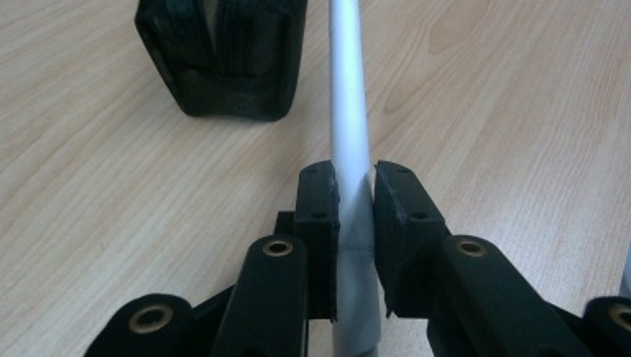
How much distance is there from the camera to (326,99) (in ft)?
0.633

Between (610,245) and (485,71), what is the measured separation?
11.2 centimetres

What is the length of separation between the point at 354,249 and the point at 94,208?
4.83 inches

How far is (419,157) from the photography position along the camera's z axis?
0.578ft

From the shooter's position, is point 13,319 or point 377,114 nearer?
point 13,319

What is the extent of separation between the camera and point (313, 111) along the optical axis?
18.8 centimetres

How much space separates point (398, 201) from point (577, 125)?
0.167 meters

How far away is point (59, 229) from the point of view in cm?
15.1

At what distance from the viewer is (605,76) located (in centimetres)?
21.1

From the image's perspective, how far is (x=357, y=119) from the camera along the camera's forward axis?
0.393 ft

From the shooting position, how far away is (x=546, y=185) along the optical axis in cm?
17.1

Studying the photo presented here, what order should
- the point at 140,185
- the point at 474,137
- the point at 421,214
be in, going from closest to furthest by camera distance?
the point at 421,214
the point at 140,185
the point at 474,137

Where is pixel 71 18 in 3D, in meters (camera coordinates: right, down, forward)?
(-0.151, -0.099, 0.220)

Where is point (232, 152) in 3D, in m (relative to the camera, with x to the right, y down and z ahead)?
(-0.040, -0.013, 0.173)

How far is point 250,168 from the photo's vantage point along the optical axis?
169mm

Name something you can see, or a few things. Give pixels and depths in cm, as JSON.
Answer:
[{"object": "case", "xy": [224, 48], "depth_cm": 14.3}, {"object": "pen", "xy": [349, 107], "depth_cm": 12.1}]

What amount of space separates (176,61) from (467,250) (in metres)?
0.135

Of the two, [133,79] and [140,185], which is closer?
[140,185]
